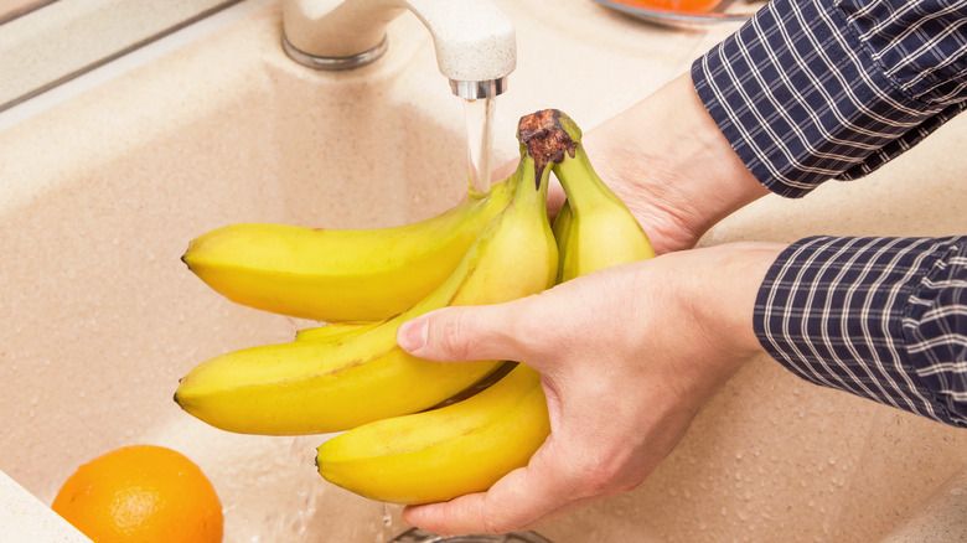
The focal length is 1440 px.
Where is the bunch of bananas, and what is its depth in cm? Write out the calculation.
Pixel: (387, 291)
Opposite edges: (223, 429), (621, 202)
Span in the image = sqrt((621 - 223)^2 + (429 - 202)^2) = 458 px
Physical span: about 19.5 cm
Depth = focal length * physical span / span in the image = 1440 * 19.5 / 458 = 61.3 cm
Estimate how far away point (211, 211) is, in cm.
80.6
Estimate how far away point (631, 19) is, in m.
0.88
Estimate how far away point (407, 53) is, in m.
0.84
